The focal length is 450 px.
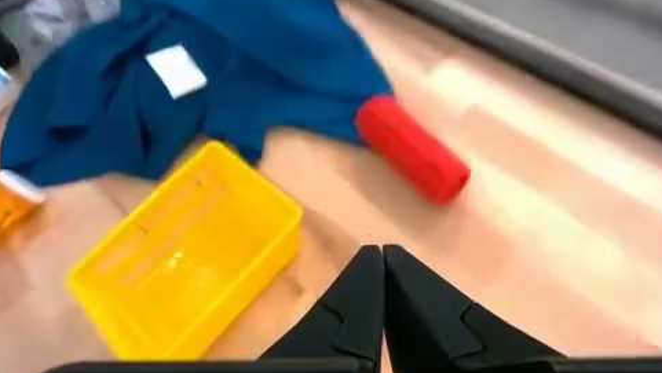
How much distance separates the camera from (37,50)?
1.714 ft

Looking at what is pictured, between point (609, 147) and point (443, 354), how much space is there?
14.09 inches

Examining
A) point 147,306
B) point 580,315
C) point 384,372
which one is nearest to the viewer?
point 384,372

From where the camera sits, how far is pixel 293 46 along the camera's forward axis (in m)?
0.449

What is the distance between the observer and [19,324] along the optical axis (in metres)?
0.399

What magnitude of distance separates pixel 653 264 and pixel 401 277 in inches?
11.97

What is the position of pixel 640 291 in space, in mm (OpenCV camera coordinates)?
(211, 71, 294)

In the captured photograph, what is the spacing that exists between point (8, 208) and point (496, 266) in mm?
457

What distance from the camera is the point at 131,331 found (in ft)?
1.092

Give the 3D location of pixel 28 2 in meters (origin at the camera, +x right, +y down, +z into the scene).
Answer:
(-0.384, -0.234, 0.582)

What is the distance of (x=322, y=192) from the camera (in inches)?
15.46

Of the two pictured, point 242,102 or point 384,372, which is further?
point 242,102

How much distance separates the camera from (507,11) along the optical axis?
0.446 meters

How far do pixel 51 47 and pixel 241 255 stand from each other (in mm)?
347

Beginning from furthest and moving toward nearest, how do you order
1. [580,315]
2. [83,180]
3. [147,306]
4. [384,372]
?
[83,180], [147,306], [580,315], [384,372]

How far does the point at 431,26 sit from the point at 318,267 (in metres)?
0.277

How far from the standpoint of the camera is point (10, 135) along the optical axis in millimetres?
491

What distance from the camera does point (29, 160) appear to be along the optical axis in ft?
1.600

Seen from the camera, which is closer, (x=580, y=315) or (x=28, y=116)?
(x=580, y=315)

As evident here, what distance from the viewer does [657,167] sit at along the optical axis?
33.4 centimetres

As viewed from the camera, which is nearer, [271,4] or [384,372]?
[384,372]

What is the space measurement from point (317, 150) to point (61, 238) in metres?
0.262

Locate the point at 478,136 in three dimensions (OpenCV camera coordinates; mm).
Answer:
(127, -43, 383)
